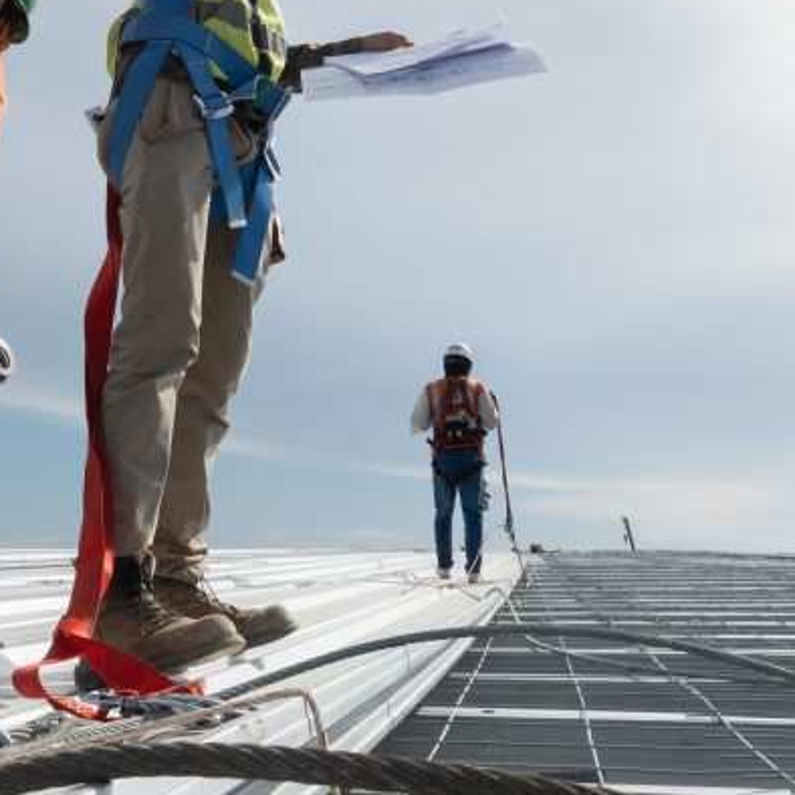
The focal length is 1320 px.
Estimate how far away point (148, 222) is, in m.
2.528
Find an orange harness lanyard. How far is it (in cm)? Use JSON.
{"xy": [95, 521], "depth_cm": 233.8}
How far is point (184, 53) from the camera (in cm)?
260.3
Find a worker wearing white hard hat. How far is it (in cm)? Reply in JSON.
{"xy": [188, 150], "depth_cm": 257.6}
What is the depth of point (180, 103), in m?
2.601
